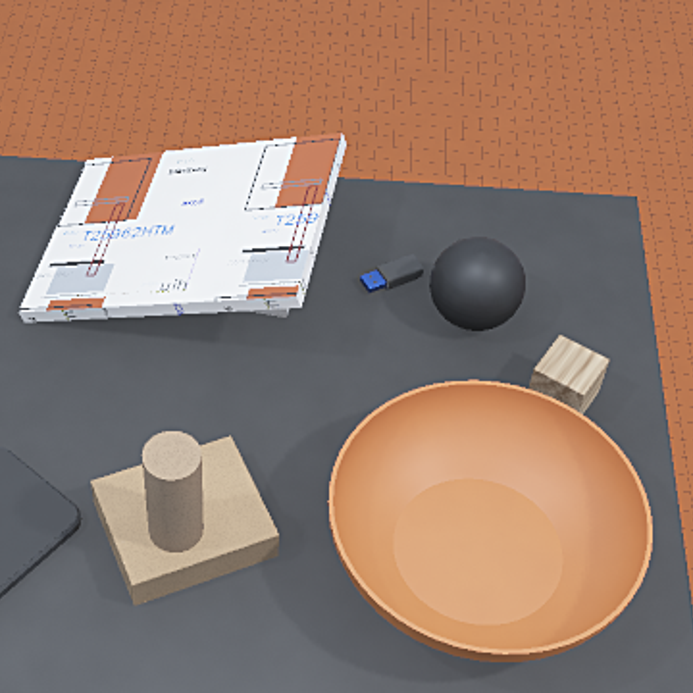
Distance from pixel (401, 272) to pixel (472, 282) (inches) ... 3
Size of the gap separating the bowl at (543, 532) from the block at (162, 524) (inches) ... 1
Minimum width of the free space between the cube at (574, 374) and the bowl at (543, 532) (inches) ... 1
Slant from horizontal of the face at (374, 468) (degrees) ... 44
